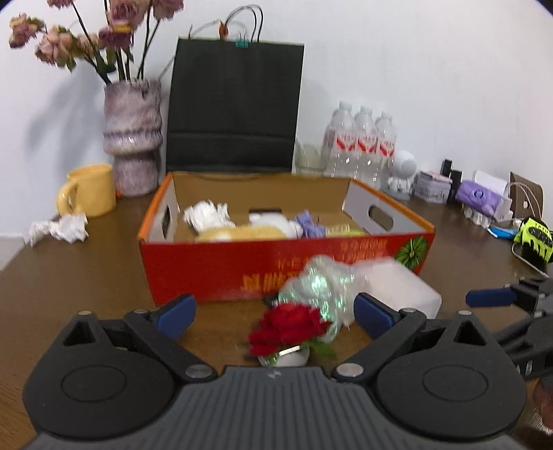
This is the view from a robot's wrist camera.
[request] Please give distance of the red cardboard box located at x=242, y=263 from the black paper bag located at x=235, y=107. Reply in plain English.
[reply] I get 0.351 m.
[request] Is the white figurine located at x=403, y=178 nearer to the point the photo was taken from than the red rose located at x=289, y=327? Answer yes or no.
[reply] no
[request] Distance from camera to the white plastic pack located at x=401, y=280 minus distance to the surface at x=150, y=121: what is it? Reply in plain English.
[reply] Roughly -0.205 m.
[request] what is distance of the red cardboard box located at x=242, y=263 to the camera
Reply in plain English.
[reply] 0.220 m.
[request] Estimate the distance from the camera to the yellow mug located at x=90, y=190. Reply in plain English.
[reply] The camera is 0.357 m from the yellow mug located at x=90, y=190.
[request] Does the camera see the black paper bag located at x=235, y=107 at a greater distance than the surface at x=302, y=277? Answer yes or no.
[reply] yes
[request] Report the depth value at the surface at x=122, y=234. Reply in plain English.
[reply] The camera is 0.338 m from the surface at x=122, y=234.
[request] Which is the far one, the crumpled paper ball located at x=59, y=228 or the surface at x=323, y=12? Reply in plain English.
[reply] I think the surface at x=323, y=12.
